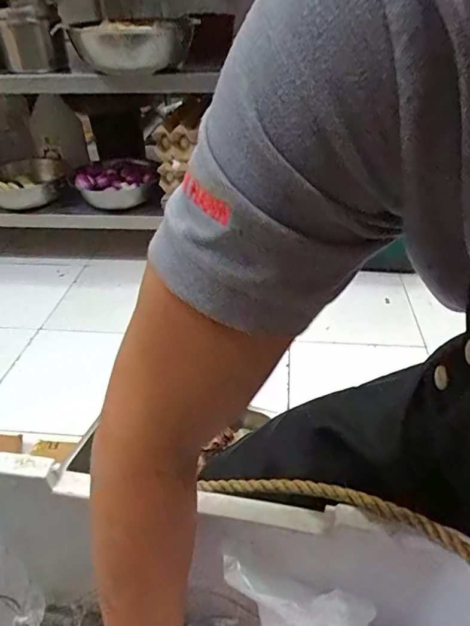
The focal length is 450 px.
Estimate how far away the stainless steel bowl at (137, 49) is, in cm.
100.2
